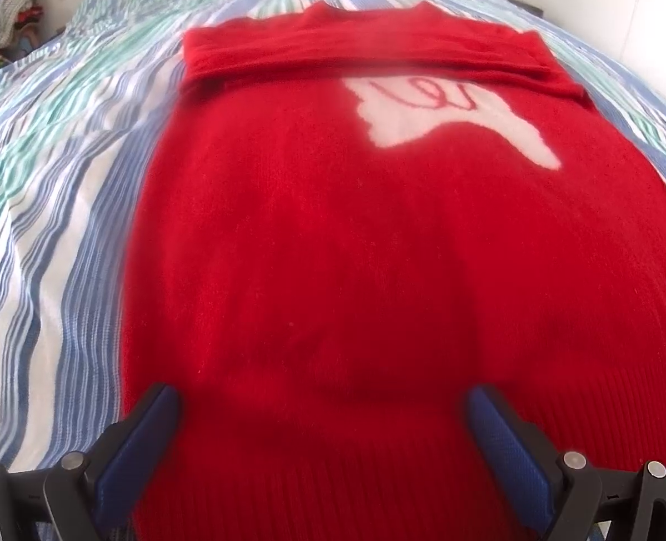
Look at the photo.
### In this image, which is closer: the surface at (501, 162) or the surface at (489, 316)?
the surface at (489, 316)

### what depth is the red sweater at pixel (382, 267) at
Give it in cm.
11.7 centimeters

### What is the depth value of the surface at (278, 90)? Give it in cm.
19.9 centimeters

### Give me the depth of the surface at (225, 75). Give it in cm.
21.0 centimeters

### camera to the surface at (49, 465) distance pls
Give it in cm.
6.8 centimeters

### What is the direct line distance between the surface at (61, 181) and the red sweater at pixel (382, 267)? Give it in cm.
19.1 centimeters

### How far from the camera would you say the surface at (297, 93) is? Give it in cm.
19.5 centimeters

